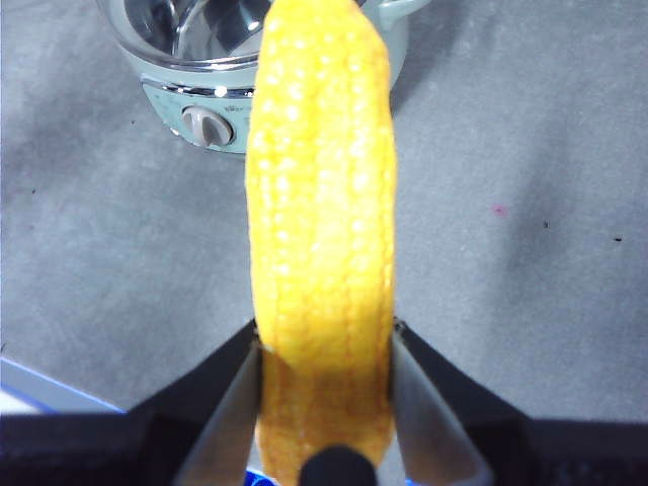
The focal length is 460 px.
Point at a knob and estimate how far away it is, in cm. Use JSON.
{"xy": [210, 129], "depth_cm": 35.1}
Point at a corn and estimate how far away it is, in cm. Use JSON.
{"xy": [320, 164], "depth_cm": 10.2}
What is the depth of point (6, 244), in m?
0.449
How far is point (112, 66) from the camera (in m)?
0.515
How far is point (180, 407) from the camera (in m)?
0.081
